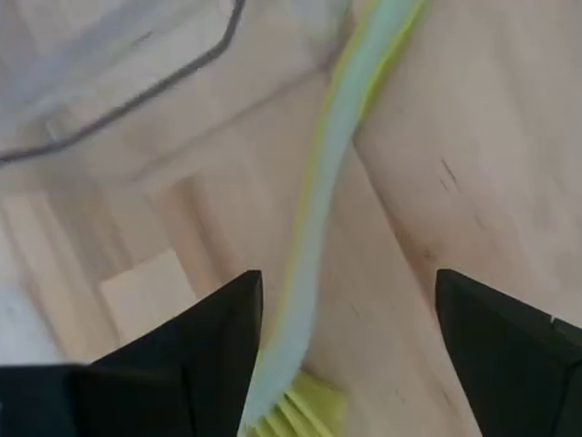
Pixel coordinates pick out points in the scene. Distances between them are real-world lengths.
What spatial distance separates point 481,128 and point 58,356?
0.712ft

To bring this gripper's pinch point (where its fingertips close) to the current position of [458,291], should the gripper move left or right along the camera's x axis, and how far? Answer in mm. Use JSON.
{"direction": "right", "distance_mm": 21}

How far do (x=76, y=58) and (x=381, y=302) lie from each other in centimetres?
17.6

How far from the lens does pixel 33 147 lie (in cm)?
19.1

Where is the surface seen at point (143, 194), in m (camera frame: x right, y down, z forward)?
(-0.066, -0.011, 0.183)

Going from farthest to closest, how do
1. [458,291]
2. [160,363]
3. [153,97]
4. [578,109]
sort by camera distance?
[153,97] > [578,109] > [458,291] > [160,363]

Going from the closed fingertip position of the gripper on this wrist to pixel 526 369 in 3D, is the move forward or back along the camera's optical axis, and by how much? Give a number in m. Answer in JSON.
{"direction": "back", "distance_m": 0.043}

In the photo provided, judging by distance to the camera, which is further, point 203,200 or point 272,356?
point 203,200

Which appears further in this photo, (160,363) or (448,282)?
(448,282)

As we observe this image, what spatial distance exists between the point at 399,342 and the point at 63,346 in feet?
0.52

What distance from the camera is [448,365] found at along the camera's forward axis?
0.16 meters

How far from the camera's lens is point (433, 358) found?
0.16m

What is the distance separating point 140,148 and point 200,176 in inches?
1.23

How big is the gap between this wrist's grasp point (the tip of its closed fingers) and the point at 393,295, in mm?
65

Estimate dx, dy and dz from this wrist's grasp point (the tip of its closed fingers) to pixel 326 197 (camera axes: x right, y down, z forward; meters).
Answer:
(-0.002, -0.029, 0.055)

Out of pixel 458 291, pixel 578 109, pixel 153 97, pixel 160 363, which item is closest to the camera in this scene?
pixel 160 363

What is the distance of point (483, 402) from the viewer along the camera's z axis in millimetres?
80

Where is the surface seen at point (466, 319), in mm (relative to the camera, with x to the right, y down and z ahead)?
(40, 23, 85)

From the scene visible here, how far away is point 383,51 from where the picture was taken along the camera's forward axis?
15.3 centimetres

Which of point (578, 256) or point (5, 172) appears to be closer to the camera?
point (578, 256)

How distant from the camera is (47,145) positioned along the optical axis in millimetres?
190

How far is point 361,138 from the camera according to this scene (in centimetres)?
16.6

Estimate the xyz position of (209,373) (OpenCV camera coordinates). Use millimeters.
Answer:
(-14, 26, 68)

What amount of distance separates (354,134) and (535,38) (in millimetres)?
82

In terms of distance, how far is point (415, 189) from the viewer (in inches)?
6.41

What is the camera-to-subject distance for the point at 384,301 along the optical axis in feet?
0.55

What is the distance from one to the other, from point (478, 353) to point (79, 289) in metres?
0.18
